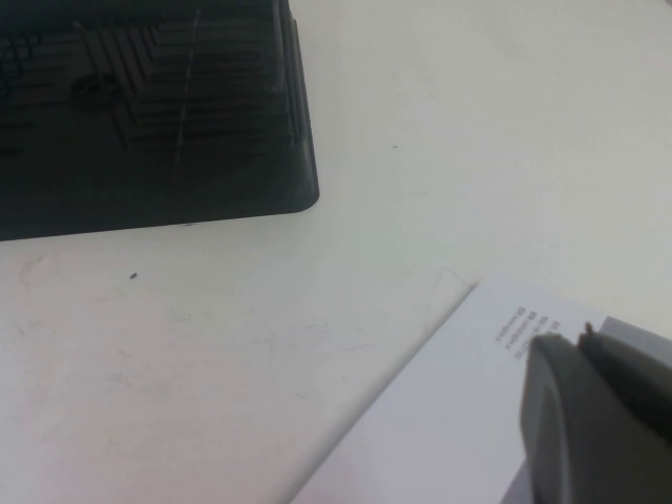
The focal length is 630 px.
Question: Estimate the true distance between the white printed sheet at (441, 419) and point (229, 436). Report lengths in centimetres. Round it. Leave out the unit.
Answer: 8

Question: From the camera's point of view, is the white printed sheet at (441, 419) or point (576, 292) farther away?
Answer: point (576, 292)

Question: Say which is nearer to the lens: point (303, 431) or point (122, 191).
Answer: point (303, 431)

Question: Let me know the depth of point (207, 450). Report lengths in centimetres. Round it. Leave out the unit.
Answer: 25

